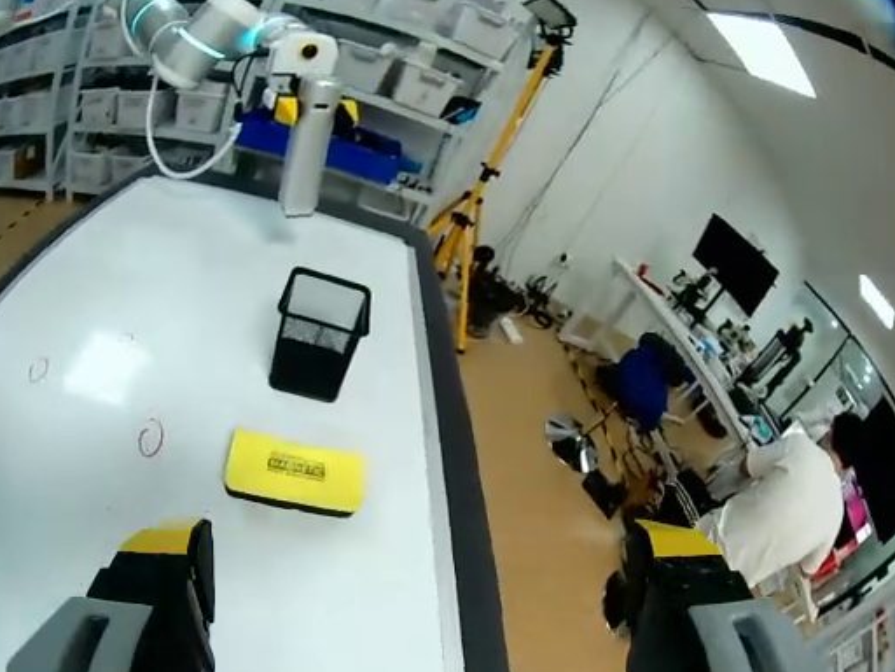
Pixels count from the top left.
Check whether the dark basket measures more than 6 in from side to side. Return JSON. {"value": false}
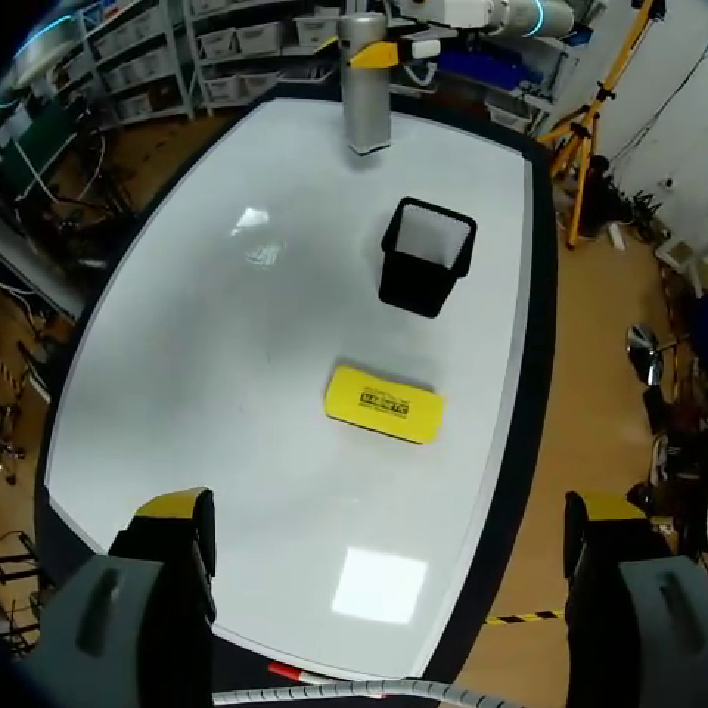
Check whether the yellow eraser measures more than 2.7 in from side to side. Return JSON. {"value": false}
